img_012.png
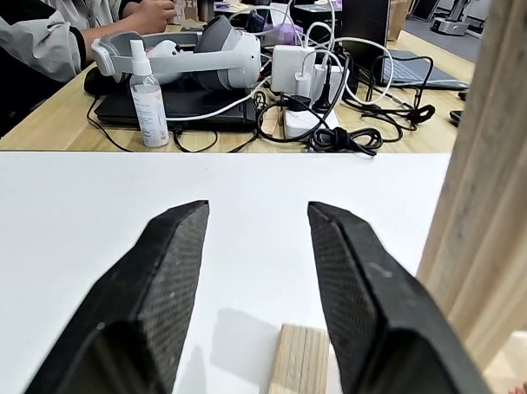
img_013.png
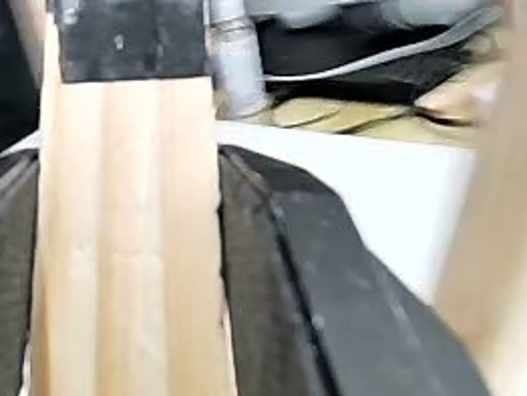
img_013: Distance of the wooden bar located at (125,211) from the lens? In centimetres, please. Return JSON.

{"value_cm": 8.9}

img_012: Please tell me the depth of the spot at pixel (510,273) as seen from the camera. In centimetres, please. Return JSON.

{"value_cm": 7.4}

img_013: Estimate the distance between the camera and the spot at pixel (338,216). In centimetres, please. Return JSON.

{"value_cm": 7.7}

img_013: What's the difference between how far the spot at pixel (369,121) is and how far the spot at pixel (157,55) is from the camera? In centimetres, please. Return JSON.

{"value_cm": 48.0}

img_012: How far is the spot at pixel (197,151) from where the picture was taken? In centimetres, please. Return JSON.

{"value_cm": 41.0}

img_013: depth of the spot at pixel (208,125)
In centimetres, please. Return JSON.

{"value_cm": 9.5}

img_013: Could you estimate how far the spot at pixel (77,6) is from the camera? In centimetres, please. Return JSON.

{"value_cm": 9.5}

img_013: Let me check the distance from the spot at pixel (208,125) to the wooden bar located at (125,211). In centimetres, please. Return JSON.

{"value_cm": 1.9}

